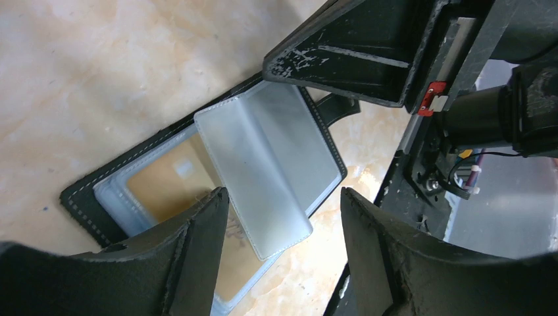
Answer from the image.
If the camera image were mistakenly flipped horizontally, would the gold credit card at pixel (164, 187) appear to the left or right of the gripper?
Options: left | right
right
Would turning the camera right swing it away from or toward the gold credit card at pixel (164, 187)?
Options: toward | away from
away from
